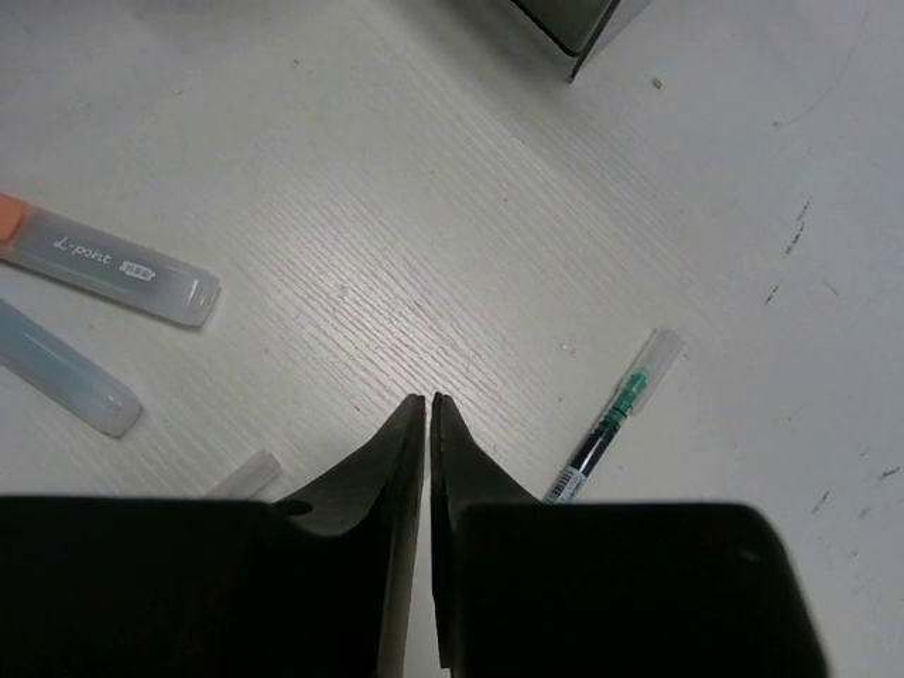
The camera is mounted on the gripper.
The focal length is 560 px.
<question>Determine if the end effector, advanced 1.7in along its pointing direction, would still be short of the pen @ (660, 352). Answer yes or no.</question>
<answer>Yes</answer>
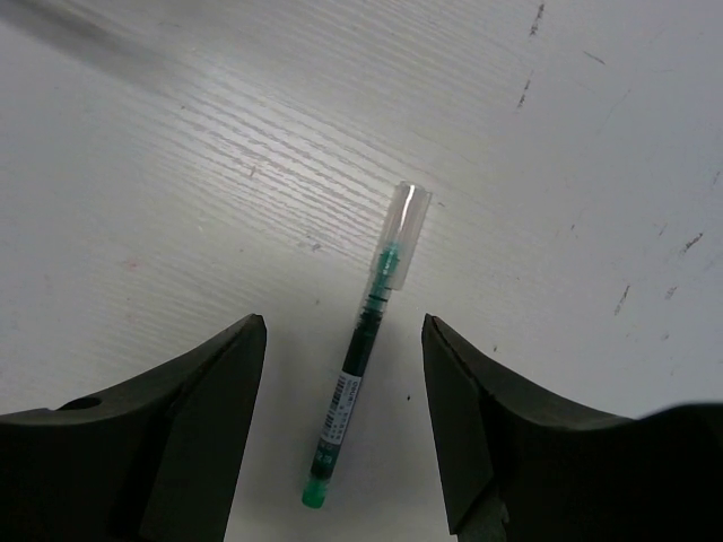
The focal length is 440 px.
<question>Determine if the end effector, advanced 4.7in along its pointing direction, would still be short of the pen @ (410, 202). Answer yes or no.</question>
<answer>No</answer>
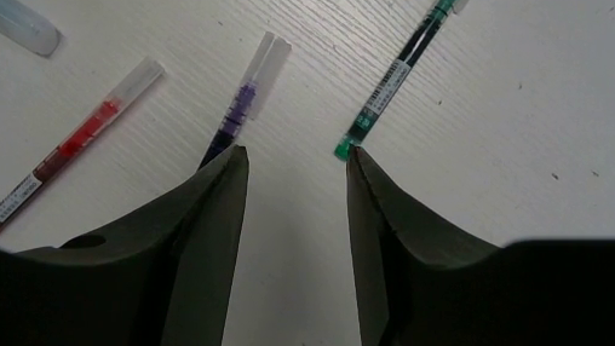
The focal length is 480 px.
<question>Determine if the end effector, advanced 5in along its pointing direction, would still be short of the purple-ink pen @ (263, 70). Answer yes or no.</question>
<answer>No</answer>
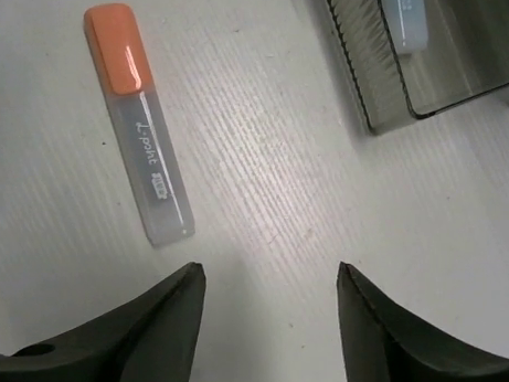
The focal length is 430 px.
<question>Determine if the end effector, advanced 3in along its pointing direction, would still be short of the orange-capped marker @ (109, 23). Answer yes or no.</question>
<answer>Yes</answer>
